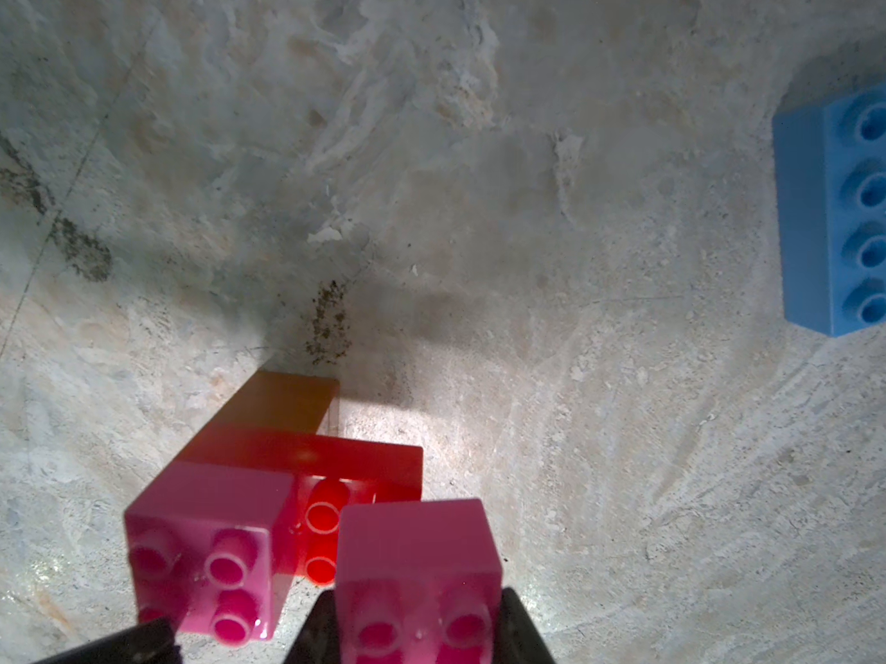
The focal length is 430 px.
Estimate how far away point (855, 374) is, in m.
0.155
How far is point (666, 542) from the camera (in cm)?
18.1
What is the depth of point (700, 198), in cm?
13.7
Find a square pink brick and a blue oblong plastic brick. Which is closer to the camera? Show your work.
Square pink brick: at (419, 576), depth ≈ 8.0 cm
Blue oblong plastic brick: at (868, 158), depth ≈ 11.5 cm
Compare the depths: 8.0 < 11.5
Closer: square pink brick
